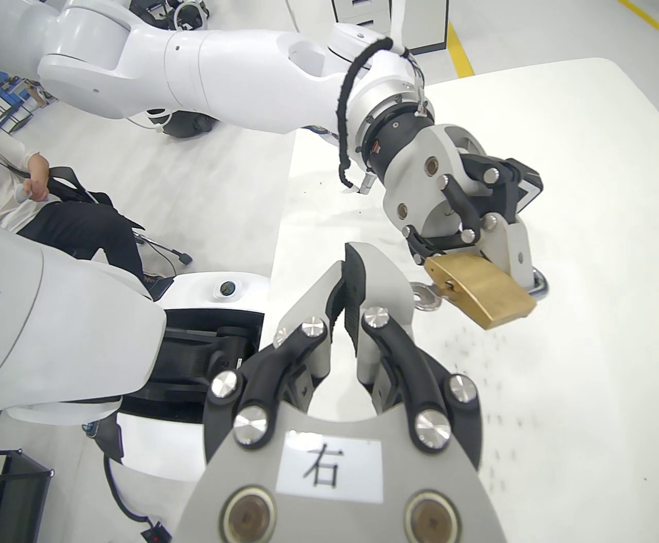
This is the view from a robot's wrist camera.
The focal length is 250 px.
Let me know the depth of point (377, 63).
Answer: It's about 19.5cm away.
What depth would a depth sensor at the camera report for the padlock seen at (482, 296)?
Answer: 11.2cm.
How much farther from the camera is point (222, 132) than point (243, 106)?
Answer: Point (222, 132) is 186.6cm farther back.
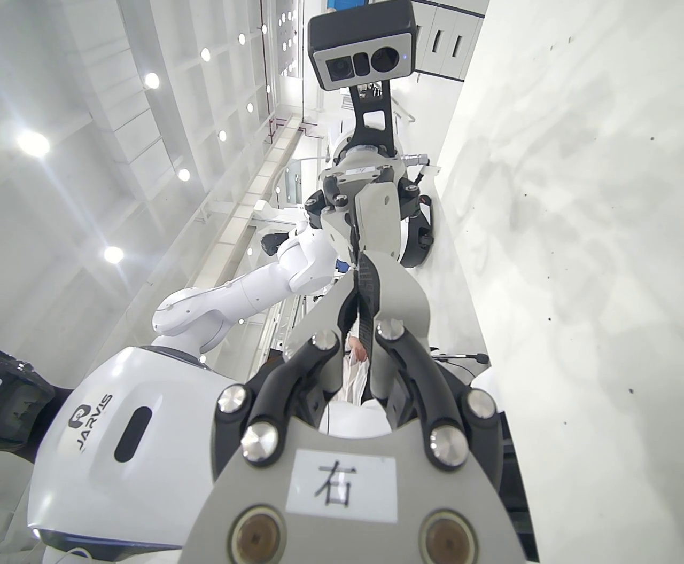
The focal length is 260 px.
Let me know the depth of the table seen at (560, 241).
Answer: It's about 19.4cm away.
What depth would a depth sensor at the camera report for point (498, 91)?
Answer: 30.1cm.
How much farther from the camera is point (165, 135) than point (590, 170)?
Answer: Point (165, 135) is 343.4cm farther back.
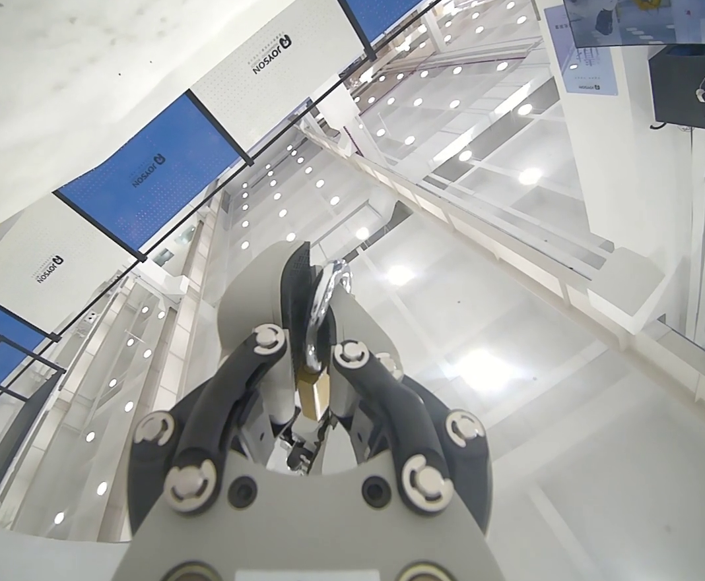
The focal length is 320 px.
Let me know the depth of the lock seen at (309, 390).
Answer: It's about 12.6cm away.
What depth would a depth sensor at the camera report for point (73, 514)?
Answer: 464.7cm.
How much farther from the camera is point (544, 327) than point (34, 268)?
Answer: Point (544, 327) is 247.5cm farther back.
